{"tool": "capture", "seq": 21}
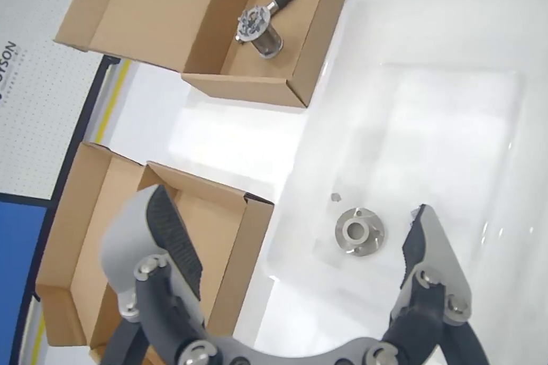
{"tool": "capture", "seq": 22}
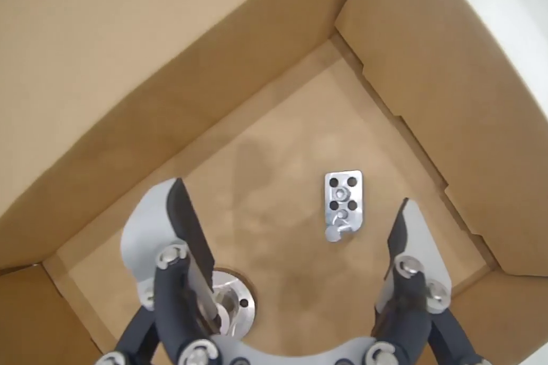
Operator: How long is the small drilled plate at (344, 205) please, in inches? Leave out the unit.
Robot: 1.9
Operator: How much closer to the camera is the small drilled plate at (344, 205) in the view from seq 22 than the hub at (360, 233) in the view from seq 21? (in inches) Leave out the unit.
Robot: 4.0
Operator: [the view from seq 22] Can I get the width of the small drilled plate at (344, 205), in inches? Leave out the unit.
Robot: 1.1
